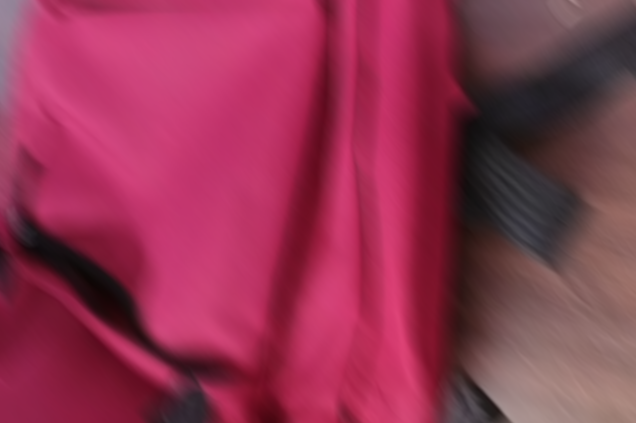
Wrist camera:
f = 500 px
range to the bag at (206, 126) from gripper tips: 13.8 cm
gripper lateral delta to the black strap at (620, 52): right by 12.0 cm
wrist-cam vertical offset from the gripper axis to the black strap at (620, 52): up by 4.8 cm
